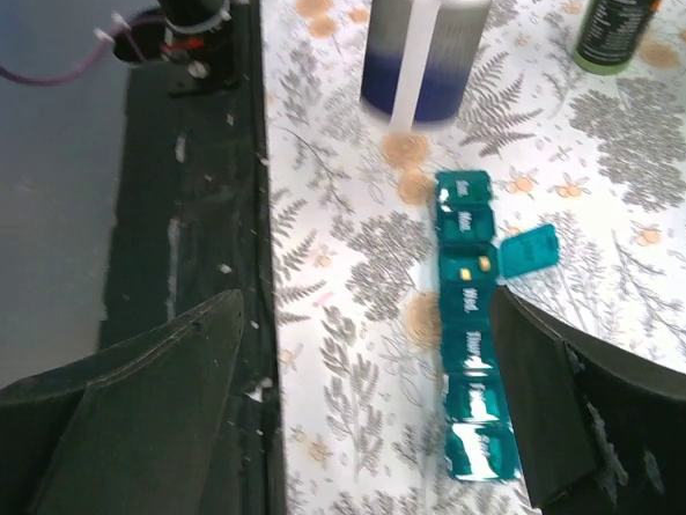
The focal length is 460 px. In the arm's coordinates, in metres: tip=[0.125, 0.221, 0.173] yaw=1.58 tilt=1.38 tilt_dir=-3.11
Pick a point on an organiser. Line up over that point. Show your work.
Organiser: pixel (471, 266)
Going straight down, the gripper lands at: (394, 393)
Error right in the image ≈ 0.054 m
Error up in the image ≈ 0.077 m
Image right, in the arm's axes = (cos(yaw), sin(yaw)) = (cos(1.58), sin(1.58)) = (-0.009, 1.000)
Image up, in the arm's axes = (-sin(yaw), cos(yaw)) = (-1.000, -0.009)
Move = error right × image right + error up × image up = 0.054 × (-0.009, 1.000) + 0.077 × (-1.000, -0.009) = (-0.077, 0.053) m
Target = tip + move = (0.125, 0.221) + (-0.077, 0.053) = (0.048, 0.274) m
Distance to move = √((-0.077)² + 0.053²) = 0.093 m
Lined up already (within 0.02 m)? 0.093 ≥ 0.02, so no
